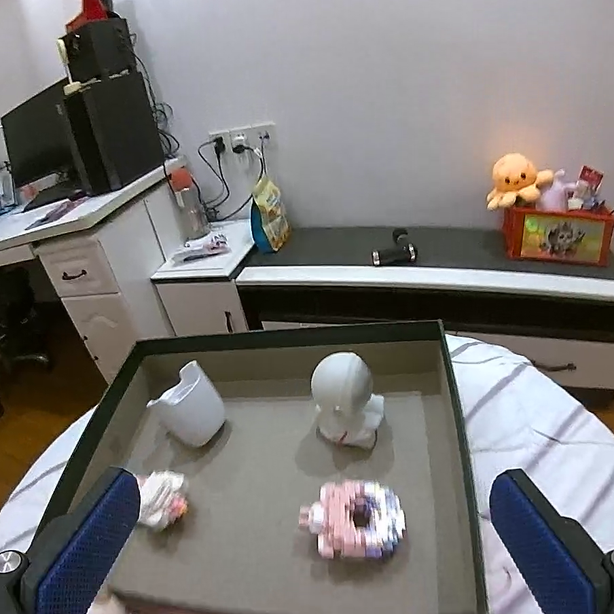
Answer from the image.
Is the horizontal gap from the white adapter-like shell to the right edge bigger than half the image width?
yes

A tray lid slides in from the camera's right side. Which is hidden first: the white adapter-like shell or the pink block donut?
the pink block donut

